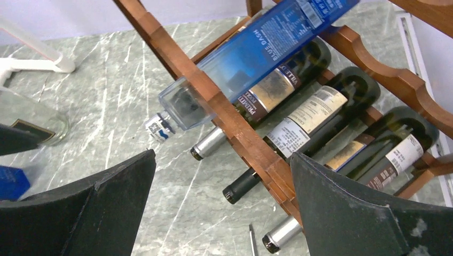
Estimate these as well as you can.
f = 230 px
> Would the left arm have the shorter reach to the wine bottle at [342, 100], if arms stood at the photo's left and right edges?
no
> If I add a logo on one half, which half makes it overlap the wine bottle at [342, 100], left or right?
right
